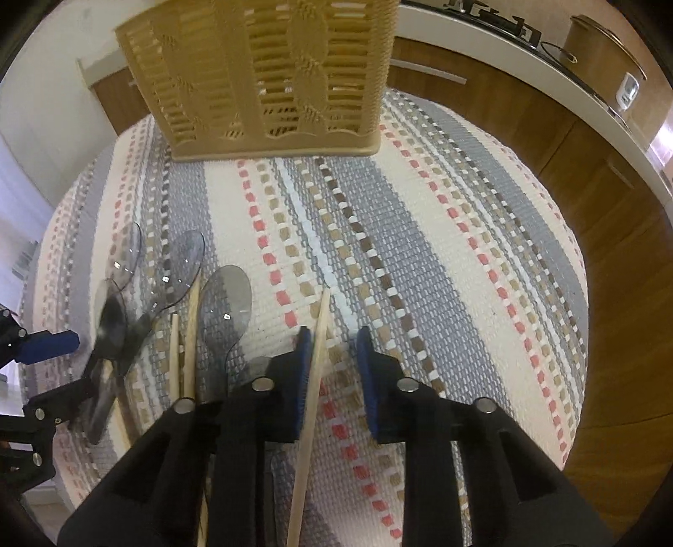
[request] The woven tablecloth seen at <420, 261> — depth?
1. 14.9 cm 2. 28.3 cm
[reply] 1
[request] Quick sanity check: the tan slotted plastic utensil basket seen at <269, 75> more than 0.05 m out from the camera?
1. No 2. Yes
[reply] 2
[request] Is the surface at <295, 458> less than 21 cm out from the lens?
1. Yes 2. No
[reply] 1
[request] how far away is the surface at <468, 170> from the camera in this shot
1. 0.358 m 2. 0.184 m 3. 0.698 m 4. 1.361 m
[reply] 2
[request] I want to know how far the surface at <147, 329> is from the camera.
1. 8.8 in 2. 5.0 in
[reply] 2
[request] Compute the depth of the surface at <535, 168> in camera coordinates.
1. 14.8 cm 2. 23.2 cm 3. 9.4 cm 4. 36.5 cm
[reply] 4
